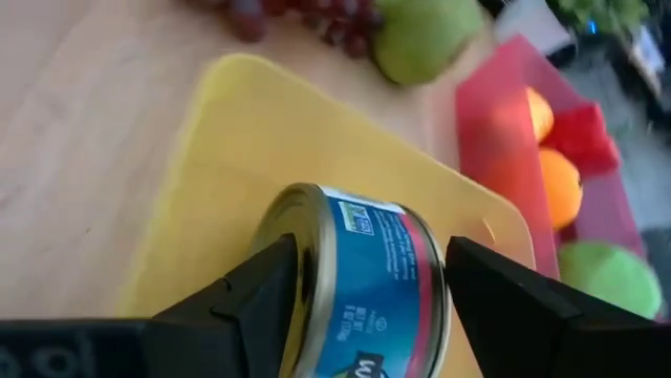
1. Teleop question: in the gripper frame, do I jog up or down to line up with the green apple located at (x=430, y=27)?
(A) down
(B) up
(B) up
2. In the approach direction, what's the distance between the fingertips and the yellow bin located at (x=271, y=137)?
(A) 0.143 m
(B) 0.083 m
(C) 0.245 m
(B) 0.083 m
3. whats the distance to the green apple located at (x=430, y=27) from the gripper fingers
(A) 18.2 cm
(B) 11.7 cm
(A) 18.2 cm
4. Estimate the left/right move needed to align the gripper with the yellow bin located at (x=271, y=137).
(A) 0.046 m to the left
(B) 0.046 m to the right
(A) 0.046 m to the left
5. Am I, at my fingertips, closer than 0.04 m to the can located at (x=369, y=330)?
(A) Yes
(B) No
(A) Yes
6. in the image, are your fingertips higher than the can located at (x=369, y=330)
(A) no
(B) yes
(B) yes
